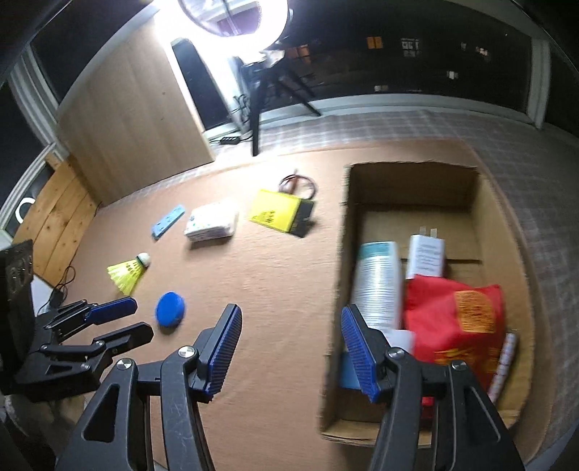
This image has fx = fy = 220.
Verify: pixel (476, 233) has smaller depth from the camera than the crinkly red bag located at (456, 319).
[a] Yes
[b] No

[b]

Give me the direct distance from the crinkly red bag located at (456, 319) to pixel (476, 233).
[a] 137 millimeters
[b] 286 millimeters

[a]

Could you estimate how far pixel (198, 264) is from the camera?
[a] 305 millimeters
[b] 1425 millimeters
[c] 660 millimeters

[a]

